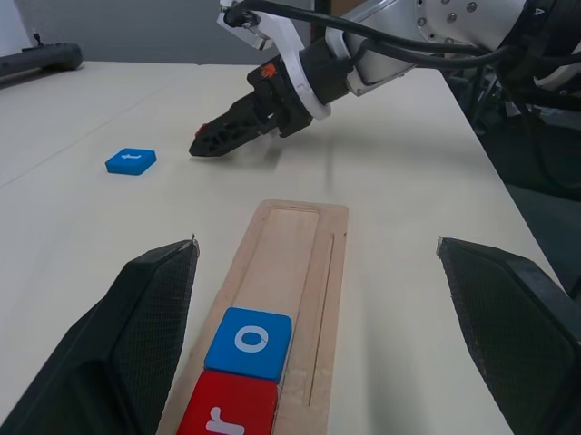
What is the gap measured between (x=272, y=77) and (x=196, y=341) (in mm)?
208

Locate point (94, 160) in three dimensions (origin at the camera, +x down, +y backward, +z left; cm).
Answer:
(-5.8, -34.5, 19.2)

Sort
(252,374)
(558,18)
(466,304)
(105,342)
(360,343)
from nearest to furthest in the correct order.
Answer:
(105,342) < (466,304) < (252,374) < (360,343) < (558,18)

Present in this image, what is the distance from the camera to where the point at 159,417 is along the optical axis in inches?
2.98

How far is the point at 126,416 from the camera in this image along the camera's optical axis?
0.205 ft

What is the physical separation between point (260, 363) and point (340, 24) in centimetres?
20.2

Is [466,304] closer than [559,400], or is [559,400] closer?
[559,400]

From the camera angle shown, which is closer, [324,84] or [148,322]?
[148,322]

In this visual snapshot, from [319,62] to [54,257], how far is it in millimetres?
232

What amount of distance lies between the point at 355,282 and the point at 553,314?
0.154m

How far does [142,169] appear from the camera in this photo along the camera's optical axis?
12.67 inches

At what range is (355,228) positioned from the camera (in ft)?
0.848

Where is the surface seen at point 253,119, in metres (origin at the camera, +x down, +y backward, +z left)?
(-0.084, -0.295, 0.031)

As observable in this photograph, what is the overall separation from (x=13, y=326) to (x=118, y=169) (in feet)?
0.552

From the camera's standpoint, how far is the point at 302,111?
0.961ft

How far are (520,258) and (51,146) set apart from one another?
1.423 feet

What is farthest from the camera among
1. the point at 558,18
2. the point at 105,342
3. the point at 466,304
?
the point at 558,18

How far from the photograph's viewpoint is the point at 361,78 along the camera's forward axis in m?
0.278

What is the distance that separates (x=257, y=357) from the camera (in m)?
0.137

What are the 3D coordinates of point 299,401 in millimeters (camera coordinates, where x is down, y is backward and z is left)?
(68, -132, -3)

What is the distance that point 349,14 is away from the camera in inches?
10.47

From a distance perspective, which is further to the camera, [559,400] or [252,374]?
[252,374]

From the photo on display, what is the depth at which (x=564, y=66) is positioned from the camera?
0.239 meters
